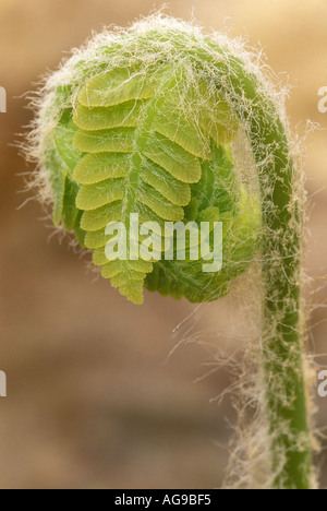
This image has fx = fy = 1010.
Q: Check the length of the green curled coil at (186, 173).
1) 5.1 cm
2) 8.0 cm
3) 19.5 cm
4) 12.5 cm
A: 2
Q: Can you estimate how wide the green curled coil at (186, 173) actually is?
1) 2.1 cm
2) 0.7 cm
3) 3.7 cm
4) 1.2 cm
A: 3
